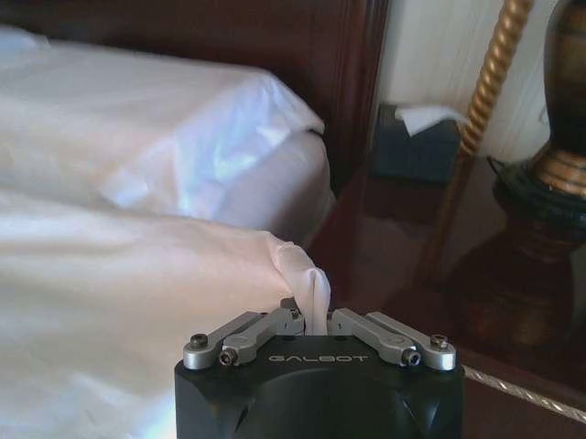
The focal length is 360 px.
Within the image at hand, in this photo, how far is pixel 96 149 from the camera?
0.481 metres

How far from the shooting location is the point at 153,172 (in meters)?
0.449

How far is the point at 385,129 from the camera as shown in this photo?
55.9 centimetres

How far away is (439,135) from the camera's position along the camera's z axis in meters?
0.552

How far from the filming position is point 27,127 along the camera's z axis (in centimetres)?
52.5

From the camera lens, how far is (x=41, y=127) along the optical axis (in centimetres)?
51.8
